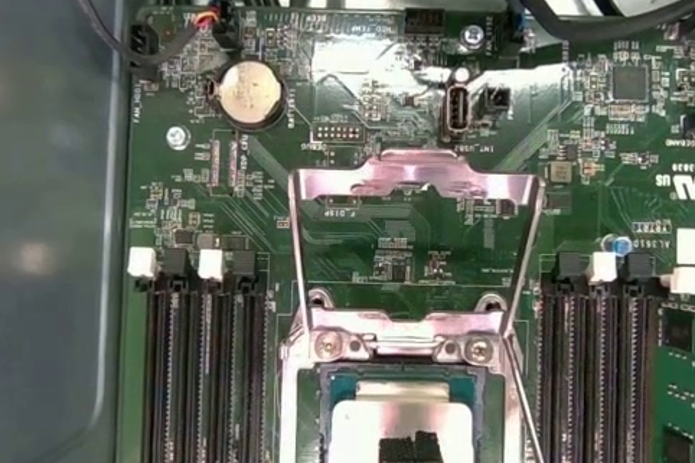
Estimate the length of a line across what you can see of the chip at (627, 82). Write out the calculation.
Physical size ≈ 1.2 cm
Edge pixels: (612, 82), (648, 82)
Size in pixels = 648 - 612 = 36 px
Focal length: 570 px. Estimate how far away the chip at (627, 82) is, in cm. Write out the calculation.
Distance from the camera = focal length × physical size / size in pixels = 570 × 1.2 / 36 = 19.0 cm
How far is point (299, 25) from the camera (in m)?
0.187
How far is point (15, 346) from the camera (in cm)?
13.4
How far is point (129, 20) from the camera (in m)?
0.183
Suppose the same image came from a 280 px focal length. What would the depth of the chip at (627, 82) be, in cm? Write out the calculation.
Distance from the camera = focal length × physical size / size in pixels = 280 × 1.2 / 36 = 9.3 cm
